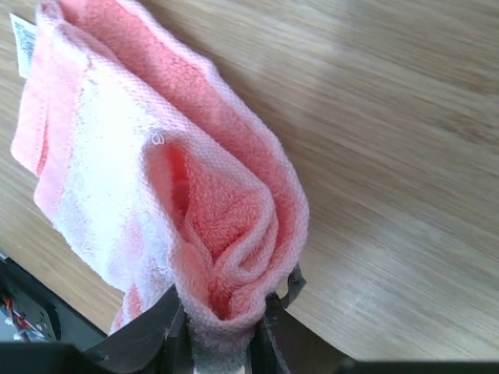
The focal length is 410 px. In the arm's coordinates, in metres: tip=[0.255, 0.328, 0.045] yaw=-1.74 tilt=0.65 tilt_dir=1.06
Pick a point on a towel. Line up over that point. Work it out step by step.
Towel: pixel (168, 187)
Spot straight below the gripper: (265, 237)
Error right in the image: about -0.020 m
Error up in the image: about 0.033 m
Image right, in the arm's axes = (cos(yaw), sin(yaw)) = (cos(-1.74), sin(-1.74)) = (-0.168, -0.986)
Image up, in the arm's axes = (-sin(yaw), cos(yaw)) = (0.986, -0.168)
Move = error right * image right + error up * image up = -0.020 * (-0.168, -0.986) + 0.033 * (0.986, -0.168) = (0.036, 0.014) m
New position = tip + move = (0.255, 0.328) + (0.036, 0.014) = (0.291, 0.342) m
Length of the move = sqrt(0.036^2 + 0.014^2) = 0.039 m
Lined up already (within 0.02 m)? 0.039 >= 0.02, so no
